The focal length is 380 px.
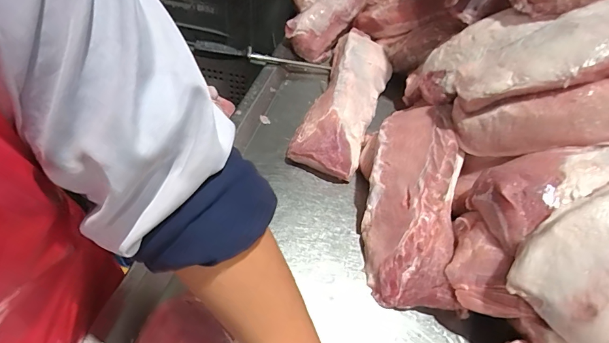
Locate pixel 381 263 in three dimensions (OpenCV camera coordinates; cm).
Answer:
(11.0, 13.1, 53.4)

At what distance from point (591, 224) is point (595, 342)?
11.8 cm

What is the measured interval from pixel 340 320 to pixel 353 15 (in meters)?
0.719

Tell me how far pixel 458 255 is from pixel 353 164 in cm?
24.6

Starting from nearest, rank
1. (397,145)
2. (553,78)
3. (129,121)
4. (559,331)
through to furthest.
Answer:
(129,121), (559,331), (553,78), (397,145)

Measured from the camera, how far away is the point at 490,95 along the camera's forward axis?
53.7 cm

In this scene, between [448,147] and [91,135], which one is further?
[448,147]

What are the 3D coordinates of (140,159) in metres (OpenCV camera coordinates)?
(-0.099, -0.007, 0.224)

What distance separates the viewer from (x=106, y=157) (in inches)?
8.54

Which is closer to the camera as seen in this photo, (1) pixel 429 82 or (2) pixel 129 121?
(2) pixel 129 121

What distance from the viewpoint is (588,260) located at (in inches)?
15.40

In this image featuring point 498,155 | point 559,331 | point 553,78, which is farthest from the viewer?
point 498,155

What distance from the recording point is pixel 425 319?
0.519 m

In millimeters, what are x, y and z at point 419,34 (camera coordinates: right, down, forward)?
(259, -308, 871)

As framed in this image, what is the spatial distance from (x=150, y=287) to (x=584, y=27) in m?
0.672

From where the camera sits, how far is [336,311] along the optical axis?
19.94 inches

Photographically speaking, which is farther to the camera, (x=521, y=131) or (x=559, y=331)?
(x=521, y=131)

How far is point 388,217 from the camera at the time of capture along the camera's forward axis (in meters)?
0.562

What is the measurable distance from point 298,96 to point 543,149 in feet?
1.584

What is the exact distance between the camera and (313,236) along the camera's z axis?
0.588 meters

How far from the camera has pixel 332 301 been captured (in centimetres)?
51.6

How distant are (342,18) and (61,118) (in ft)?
2.790

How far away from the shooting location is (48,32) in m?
0.191
